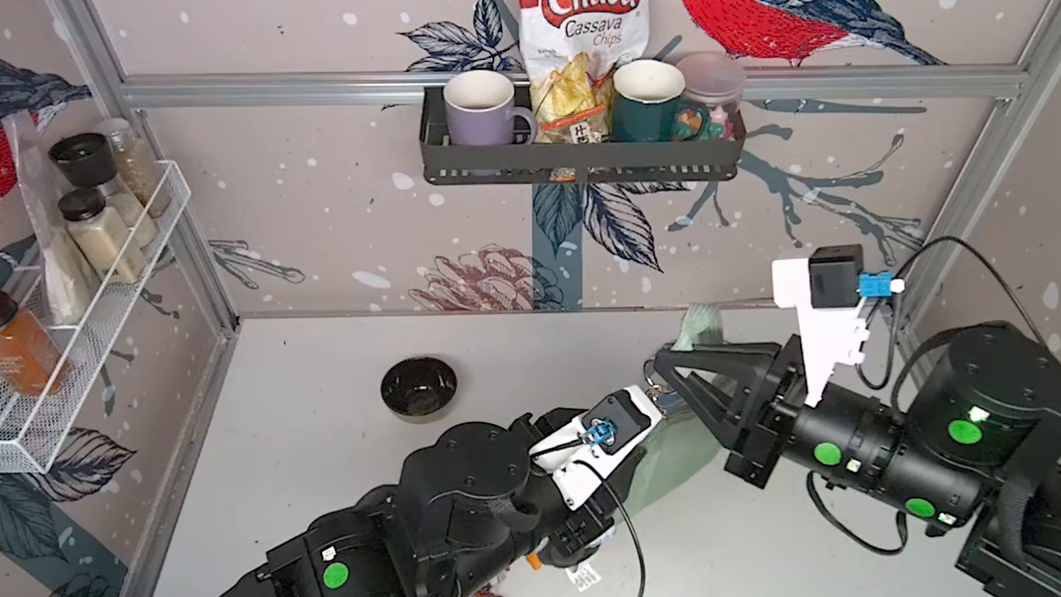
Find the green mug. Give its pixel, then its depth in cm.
(649, 103), 81.2 cm
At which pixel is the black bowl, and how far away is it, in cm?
(410, 383), 107.6 cm
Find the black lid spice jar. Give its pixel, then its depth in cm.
(82, 159), 78.1 cm
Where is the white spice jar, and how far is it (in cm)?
(85, 213), 76.0 cm
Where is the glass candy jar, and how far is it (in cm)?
(715, 79), 85.9 cm
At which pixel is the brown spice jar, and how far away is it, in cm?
(139, 163), 86.1 cm
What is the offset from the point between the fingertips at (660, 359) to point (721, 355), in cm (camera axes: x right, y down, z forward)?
3.5, -0.2, -2.8
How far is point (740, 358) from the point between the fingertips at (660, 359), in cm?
5.9
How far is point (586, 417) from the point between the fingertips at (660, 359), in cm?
8.0
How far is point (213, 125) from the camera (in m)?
1.017
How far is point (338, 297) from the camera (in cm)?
125.8
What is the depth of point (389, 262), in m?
1.214
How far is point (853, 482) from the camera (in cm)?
44.0
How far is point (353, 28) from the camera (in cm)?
92.0
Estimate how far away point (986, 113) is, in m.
1.007
